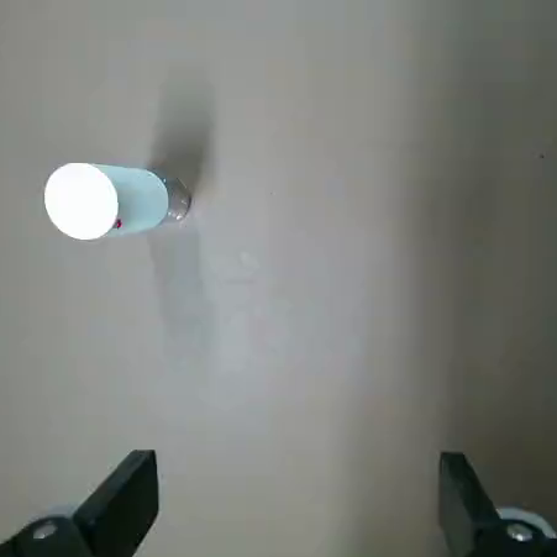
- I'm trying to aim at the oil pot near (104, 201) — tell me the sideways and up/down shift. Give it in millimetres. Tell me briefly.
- Jog 169 millimeters to the left and 101 millimeters up.
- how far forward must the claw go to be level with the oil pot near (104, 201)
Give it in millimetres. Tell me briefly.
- Roughly 228 millimeters ahead of the tips.
